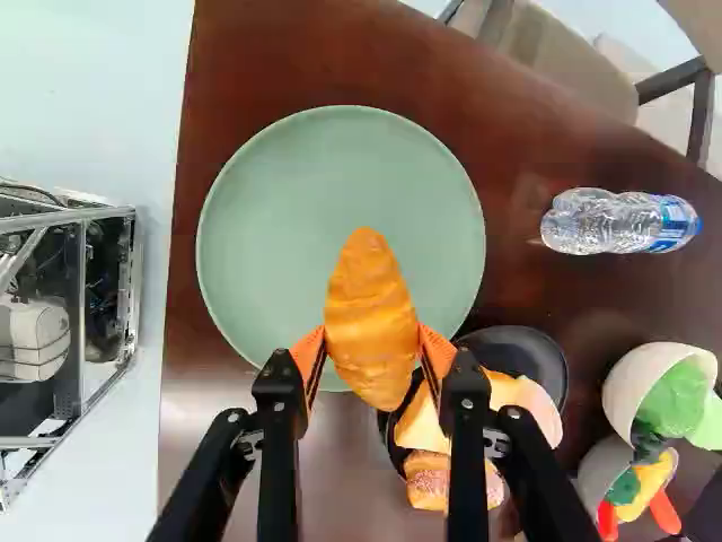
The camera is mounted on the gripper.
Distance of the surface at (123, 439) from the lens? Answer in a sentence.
I'd estimate 1023 mm.
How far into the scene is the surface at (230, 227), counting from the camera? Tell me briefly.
209 mm.
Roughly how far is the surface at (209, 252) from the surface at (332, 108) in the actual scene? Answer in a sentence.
I get 142 mm.
